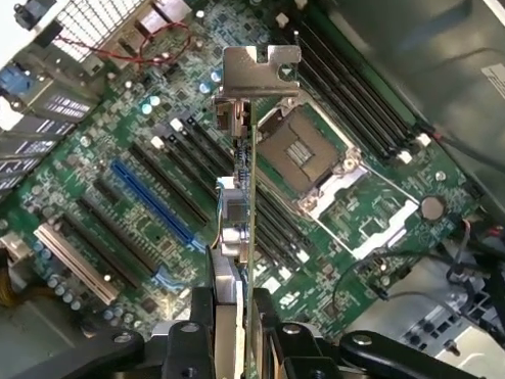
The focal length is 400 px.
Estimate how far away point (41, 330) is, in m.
0.306
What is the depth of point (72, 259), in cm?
32.8
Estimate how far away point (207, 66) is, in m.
0.326
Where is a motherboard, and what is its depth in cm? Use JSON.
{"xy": [354, 184], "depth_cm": 33.2}
